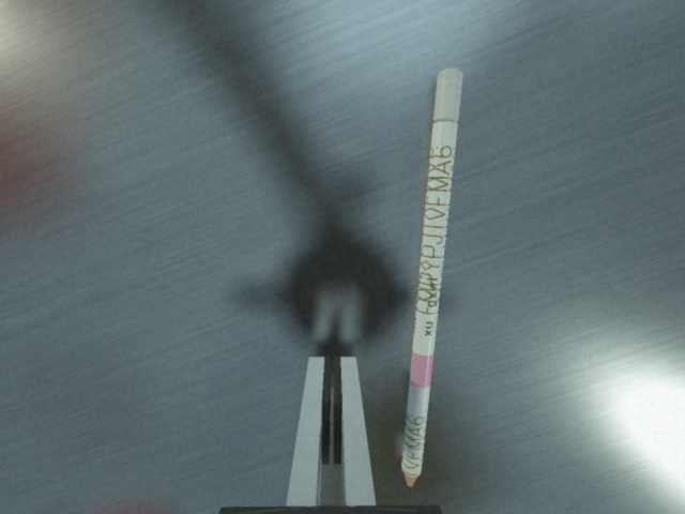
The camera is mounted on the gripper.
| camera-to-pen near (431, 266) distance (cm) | 10.3 |
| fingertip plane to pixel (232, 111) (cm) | 0.5 |
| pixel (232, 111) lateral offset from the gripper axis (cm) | left by 3.1 |
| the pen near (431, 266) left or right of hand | right |
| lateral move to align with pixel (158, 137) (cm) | left by 5.4 |
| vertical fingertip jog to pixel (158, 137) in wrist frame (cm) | up by 8.2 |
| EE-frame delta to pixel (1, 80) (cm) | left by 10.1, up by 9.9, forward by 0.7 |
